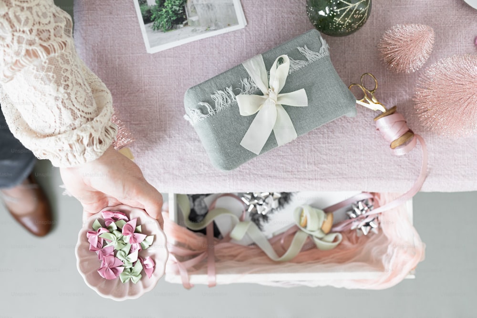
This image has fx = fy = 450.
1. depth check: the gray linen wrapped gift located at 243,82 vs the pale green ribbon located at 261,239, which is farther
the pale green ribbon
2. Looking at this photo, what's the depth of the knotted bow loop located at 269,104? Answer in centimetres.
roughly 54.9 centimetres
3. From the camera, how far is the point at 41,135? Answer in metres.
roughly 0.441 metres
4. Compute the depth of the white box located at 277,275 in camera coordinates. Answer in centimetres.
roughly 63.6 centimetres
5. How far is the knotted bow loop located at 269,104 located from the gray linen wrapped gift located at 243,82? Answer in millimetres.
roughly 44 millimetres
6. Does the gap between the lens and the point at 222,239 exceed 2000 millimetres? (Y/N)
N
